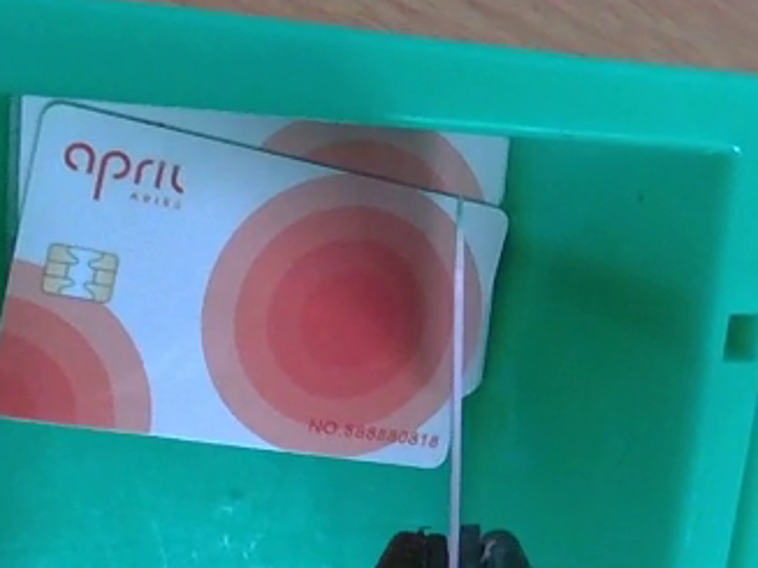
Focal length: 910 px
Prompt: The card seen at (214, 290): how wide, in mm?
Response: 53 mm

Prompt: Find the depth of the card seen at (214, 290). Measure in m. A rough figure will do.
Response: 0.16 m

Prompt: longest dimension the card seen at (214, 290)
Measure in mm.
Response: 87 mm

